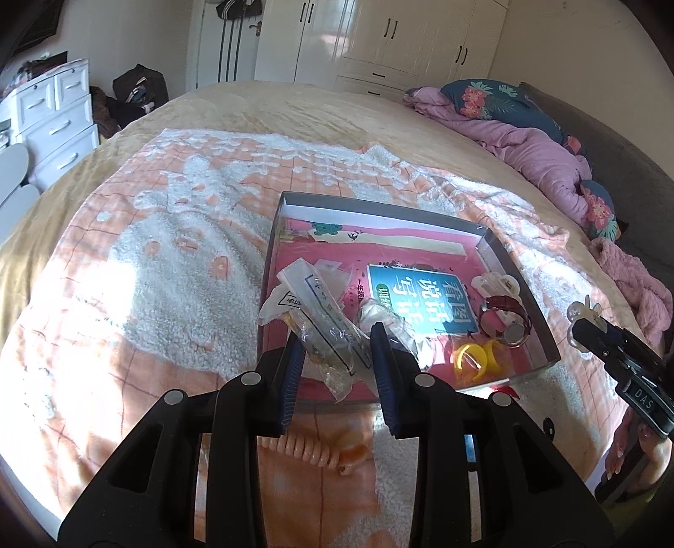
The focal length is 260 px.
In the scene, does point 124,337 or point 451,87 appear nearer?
point 124,337

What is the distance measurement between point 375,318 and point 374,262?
9.3cm

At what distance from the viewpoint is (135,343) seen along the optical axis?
158 millimetres

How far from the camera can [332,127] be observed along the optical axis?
63.6 cm

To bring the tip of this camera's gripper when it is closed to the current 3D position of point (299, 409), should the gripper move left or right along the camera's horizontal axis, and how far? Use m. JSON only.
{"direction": "left", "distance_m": 0.024}

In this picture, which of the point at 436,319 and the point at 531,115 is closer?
the point at 436,319

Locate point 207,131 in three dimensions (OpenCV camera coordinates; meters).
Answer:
(-0.293, -0.311, 0.478)

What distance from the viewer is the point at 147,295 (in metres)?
0.19

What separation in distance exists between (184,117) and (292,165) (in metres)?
0.47

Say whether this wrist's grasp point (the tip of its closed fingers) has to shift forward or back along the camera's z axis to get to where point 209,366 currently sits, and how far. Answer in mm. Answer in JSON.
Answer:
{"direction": "forward", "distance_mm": 40}

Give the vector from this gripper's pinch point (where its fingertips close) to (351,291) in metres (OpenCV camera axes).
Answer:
(0.014, -0.013, 0.117)

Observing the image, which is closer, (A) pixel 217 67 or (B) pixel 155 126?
(B) pixel 155 126

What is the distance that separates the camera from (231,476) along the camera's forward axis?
0.04 metres

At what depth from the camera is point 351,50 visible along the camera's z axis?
180.6 centimetres

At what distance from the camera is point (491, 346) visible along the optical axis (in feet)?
0.70

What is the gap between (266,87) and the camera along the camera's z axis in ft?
3.37

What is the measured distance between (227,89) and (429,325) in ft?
4.12

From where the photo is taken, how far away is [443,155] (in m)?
0.70

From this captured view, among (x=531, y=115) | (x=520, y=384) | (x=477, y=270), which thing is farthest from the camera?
(x=531, y=115)

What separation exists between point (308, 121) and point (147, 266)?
23.90 inches

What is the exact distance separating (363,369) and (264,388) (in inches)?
2.51

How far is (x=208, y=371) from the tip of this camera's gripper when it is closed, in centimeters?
11.2

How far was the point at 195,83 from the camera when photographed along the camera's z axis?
222.6cm

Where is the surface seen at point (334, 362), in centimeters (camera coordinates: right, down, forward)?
(-0.1, 4.6, 12.2)

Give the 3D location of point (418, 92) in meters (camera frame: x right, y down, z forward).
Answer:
(0.461, -0.999, 1.170)

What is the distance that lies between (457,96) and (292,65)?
5.596ft

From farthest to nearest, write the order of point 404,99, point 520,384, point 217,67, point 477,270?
point 217,67 → point 404,99 → point 477,270 → point 520,384
